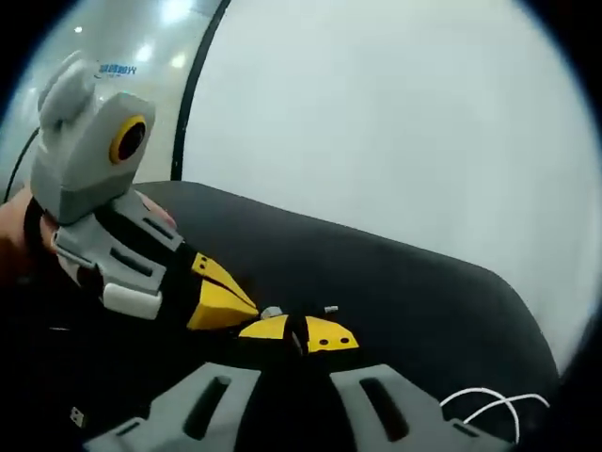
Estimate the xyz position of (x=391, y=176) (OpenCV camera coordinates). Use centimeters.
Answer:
(18.8, -10.7, 37.3)

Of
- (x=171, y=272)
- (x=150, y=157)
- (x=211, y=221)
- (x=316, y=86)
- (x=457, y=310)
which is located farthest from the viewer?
(x=150, y=157)

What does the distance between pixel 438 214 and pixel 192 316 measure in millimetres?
422

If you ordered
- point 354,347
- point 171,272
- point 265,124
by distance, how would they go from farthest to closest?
point 265,124, point 171,272, point 354,347

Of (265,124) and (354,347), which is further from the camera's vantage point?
(265,124)

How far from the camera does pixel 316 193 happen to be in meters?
0.477

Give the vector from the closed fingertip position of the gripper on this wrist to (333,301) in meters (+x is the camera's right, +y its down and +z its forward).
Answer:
(0.019, 0.014, 0.047)

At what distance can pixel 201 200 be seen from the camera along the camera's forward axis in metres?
0.501

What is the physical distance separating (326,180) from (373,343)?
1.267ft

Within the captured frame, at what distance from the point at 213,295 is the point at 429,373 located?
0.156 m

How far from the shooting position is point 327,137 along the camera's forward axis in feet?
1.418

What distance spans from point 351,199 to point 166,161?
904 millimetres

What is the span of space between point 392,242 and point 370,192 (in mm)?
117

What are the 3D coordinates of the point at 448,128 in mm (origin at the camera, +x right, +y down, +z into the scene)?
(297, -201, 281)

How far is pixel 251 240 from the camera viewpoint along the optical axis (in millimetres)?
288

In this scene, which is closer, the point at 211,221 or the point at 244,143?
the point at 211,221

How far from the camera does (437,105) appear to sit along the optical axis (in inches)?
10.99

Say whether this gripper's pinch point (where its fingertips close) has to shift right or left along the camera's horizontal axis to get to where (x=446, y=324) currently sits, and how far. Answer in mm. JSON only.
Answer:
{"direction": "right", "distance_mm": 134}

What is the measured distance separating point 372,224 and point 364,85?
0.328m

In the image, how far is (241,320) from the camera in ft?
0.375

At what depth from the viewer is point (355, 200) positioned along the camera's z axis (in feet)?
1.405

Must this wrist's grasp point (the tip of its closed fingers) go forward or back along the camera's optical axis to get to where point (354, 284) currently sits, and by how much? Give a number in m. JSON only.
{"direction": "forward", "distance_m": 0.081}

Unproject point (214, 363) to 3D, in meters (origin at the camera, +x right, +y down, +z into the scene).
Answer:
(-0.033, 0.052, 0.058)

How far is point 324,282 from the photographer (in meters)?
0.209

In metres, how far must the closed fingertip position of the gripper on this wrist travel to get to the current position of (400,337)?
0.078

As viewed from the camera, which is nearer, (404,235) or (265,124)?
(404,235)

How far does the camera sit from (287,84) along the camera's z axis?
45.9 cm
